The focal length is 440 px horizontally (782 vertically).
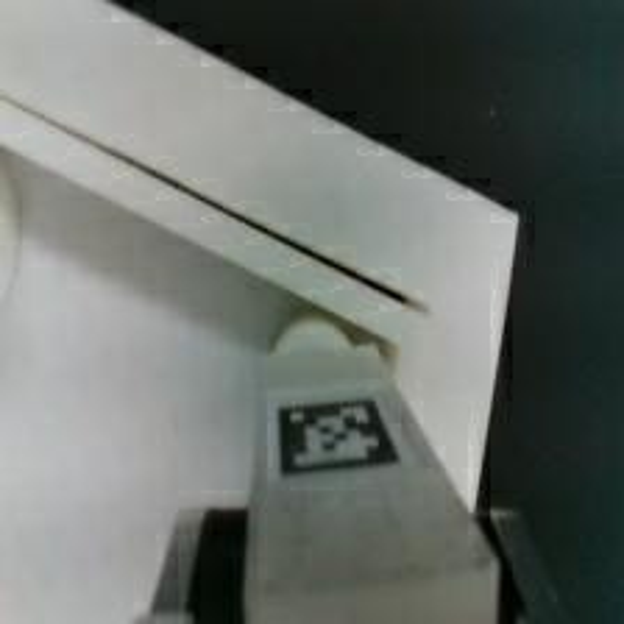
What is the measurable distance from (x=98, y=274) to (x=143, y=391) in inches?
1.01

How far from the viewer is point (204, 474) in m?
0.147

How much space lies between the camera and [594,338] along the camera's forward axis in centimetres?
15.0

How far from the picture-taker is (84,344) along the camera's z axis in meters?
0.144

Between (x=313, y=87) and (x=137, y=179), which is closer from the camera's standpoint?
(x=137, y=179)

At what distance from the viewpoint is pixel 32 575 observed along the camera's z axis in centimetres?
14.6

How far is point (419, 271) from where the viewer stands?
0.394 ft

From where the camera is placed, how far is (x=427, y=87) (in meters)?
0.146

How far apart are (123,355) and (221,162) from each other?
0.056 meters

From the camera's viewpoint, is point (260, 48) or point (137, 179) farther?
point (260, 48)

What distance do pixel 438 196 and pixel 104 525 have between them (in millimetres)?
121

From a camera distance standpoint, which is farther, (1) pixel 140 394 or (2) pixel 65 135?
(1) pixel 140 394

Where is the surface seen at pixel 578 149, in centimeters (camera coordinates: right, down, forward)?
(8.8, -3.0, 14.8)

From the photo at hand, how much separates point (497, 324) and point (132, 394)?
11.4cm

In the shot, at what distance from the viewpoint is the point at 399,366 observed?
4.75 inches

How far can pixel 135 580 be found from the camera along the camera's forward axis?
0.483ft

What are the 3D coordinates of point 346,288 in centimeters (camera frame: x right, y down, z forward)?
(0.8, -0.3, 11.9)

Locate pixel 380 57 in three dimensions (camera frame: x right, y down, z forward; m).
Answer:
(0.021, -0.046, 0.145)

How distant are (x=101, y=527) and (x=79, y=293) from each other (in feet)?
0.144

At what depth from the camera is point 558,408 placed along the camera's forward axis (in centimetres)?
15.1

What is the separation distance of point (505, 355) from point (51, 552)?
0.156m
